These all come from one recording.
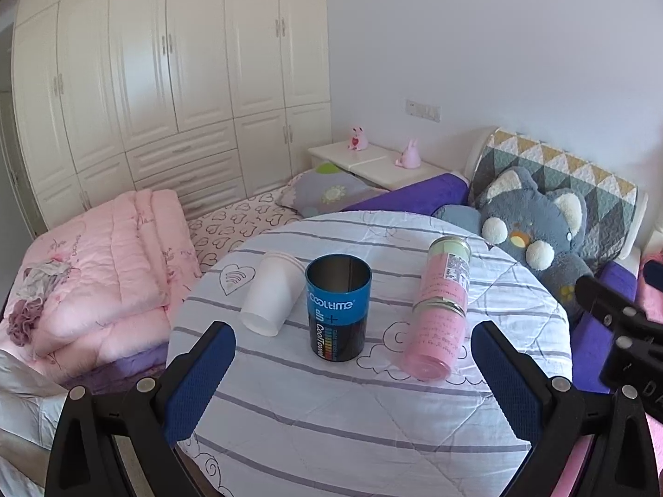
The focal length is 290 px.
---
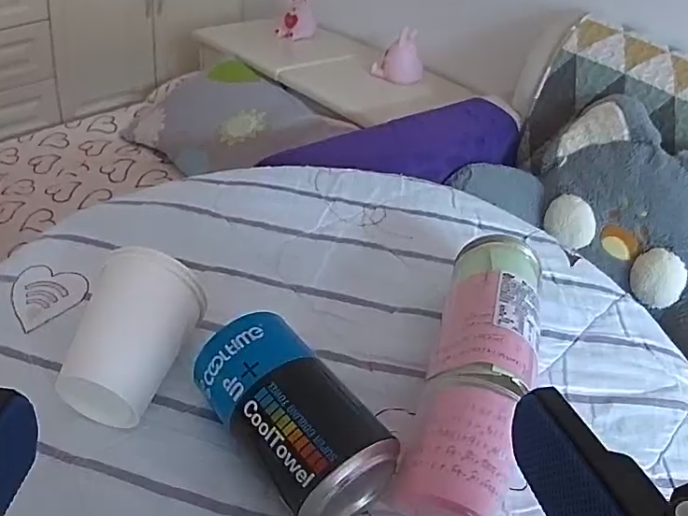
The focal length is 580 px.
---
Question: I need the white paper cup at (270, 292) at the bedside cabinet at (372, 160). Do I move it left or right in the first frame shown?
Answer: right

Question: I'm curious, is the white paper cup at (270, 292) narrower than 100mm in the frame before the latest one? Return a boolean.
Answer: True

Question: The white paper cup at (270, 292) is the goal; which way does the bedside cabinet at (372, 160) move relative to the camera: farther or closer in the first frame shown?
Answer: closer

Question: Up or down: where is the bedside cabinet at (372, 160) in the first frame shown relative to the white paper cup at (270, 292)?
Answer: up

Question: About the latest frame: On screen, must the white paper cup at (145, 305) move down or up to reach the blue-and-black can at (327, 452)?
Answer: down

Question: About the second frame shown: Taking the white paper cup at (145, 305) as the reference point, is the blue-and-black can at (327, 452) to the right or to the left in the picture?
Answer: right

